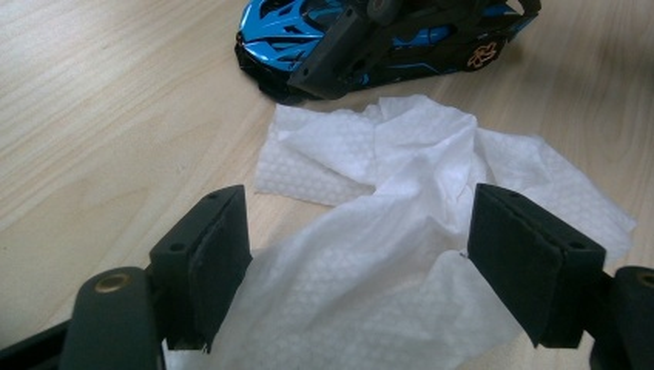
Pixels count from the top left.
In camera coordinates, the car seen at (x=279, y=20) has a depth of 15.7 centimetres.
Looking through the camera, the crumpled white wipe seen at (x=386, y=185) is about 11.6 centimetres away.
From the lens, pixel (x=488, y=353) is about 11.5 centimetres away.
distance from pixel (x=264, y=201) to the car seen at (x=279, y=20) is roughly 8.7 centimetres
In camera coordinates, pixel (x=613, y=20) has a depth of 23.0 centimetres.
